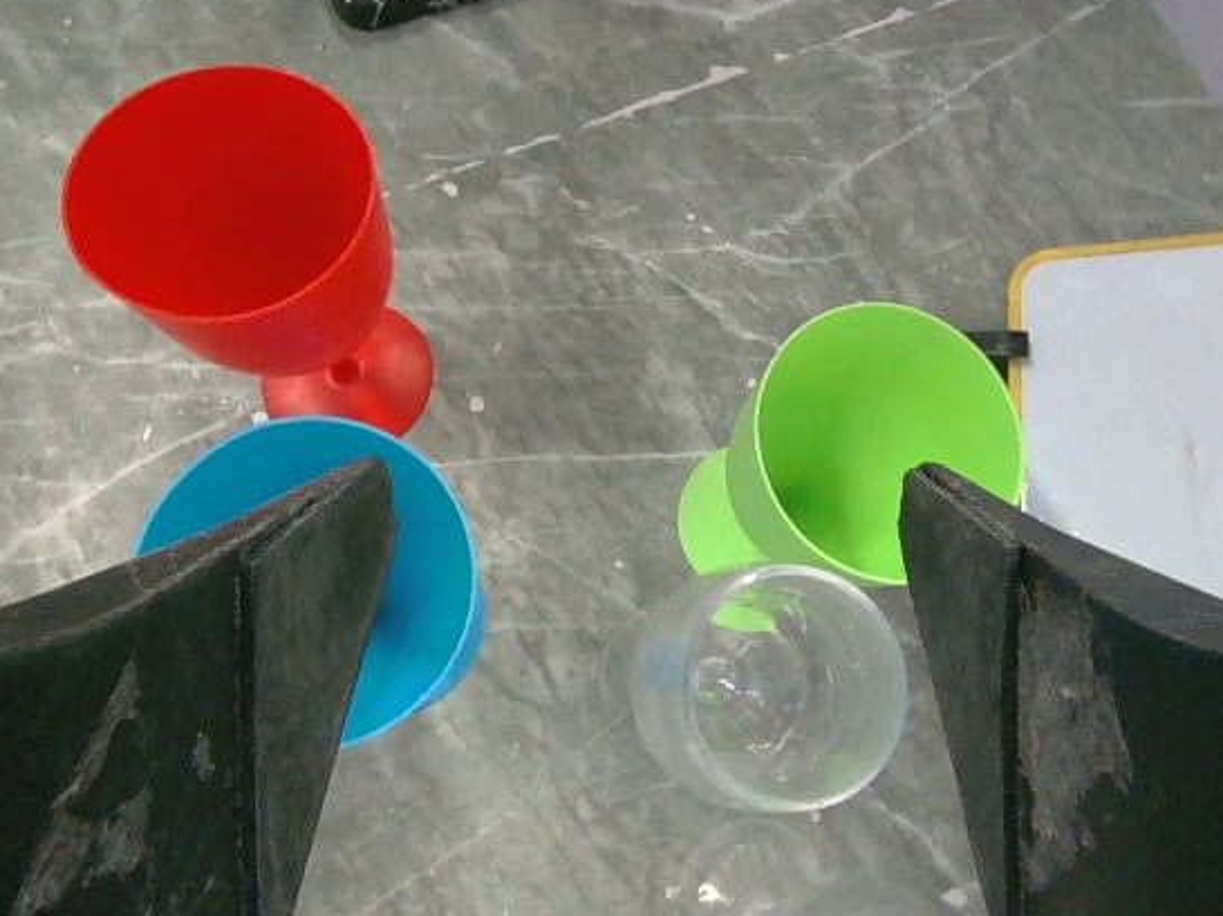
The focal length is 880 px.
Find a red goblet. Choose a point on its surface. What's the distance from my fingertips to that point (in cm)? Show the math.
Where the fingertips would meet: pixel (661, 471), depth ≈ 14.9 cm
Red goblet: pixel (222, 204), depth ≈ 29.3 cm
Forward = object depth - fingertip depth = 29.3 - 14.9 = 14.4 cm
Right of the fingertips ≈ -15.0 cm
Down from the fingertips ≈ -7.3 cm
Total distance = √(forward² + right² + down²) = √(14.4² + (-15.0)² + (-7.3)²) = 22.0 cm
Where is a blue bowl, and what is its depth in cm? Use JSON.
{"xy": [435, 652], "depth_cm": 24.0}
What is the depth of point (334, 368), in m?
0.393
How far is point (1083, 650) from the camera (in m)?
0.086
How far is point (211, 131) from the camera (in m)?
0.272
